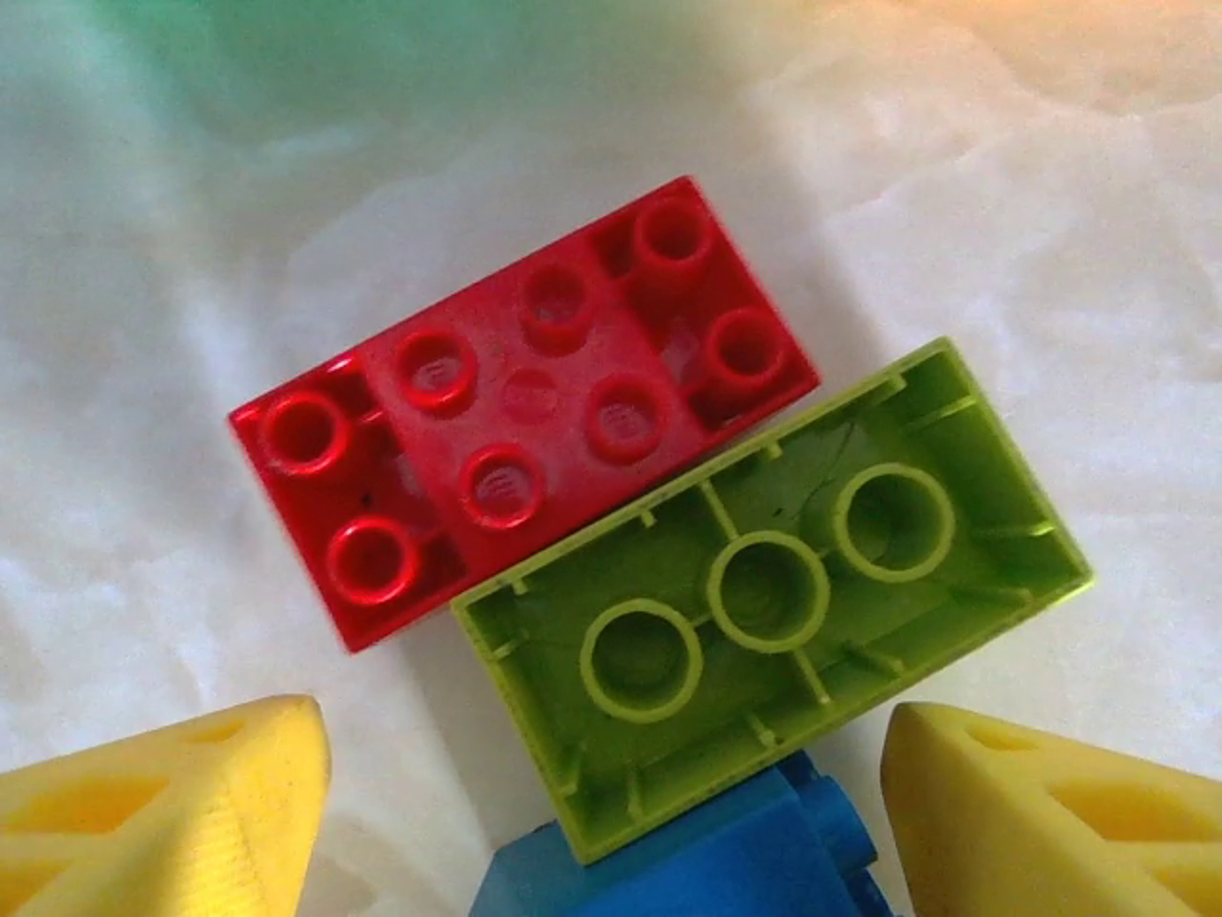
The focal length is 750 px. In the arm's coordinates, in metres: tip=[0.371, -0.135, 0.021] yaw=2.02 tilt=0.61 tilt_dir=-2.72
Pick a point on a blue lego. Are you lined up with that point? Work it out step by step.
Blue lego: pixel (673, 870)
Where the gripper would land if lowered vertically: (604, 739)
Error right in the picture: about 0.006 m
Error up in the picture: about -0.008 m
Picture right, in the arm's axes = (cos(yaw), sin(yaw)) = (cos(2.02), sin(2.02)) = (-0.434, 0.901)
Picture up, in the arm's axes = (-sin(yaw), cos(yaw)) = (-0.901, -0.434)
Move = error right * picture right + error up * picture up = 0.006 * (-0.434, 0.901) + (-0.008) * (-0.901, -0.434) = (0.005, 0.009) m
New position = tip + move = (0.371, -0.135) + (0.005, 0.009) = (0.376, -0.126) m
Length of the move = sqrt(0.005^2 + 0.009^2) = 0.010 m
Lined up (within 0.02 m)? 0.010 < 0.02, so yes
